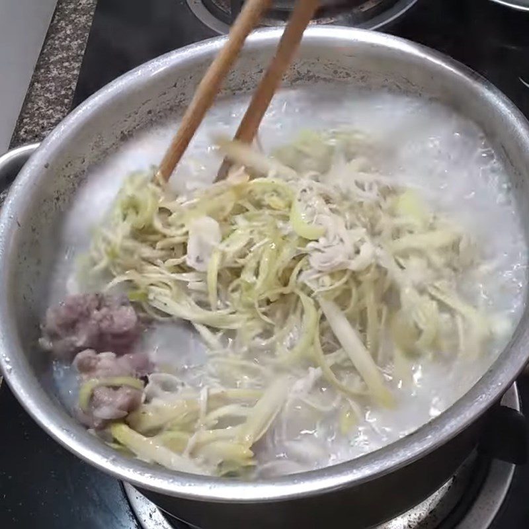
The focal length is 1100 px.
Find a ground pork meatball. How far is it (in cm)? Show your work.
Position in the image: (90, 325)
Endpoints: (43, 330), (138, 320)
Span in pixels = √((138 − 43)² + (330 − 320)²) = 96 px
Real span ≈ 4.4 cm
Distance = focal length × real span / span in pixels = 1100 × 4.4 / 96 = 50.4 cm
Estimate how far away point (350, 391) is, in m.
0.482
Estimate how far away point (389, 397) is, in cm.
48.0
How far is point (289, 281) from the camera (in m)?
0.503
